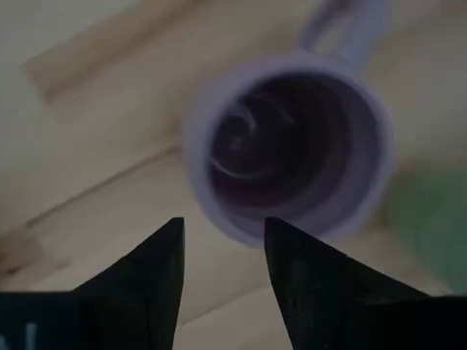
**What is the projected distance from the fingertips to the upright lilac mug seen at (290, 146) along the approach direction?**
roughly 9.3 centimeters

**Need the left-right offset of the upright lilac mug seen at (290, 146) wrt the fingertips.**
4.6 centimeters right

**Measure how far the upright lilac mug seen at (290, 146) sits above or below the gripper's centerline in the wrist view.**
0.7 centimeters up

